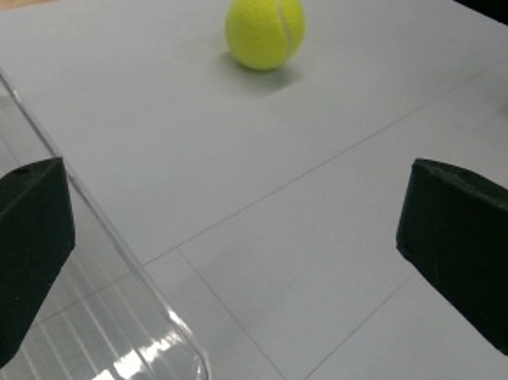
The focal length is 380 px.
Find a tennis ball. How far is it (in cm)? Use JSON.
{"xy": [265, 27], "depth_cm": 29.2}
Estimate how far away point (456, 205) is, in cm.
7.8
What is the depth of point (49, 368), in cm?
15.6
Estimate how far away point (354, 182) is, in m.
0.262
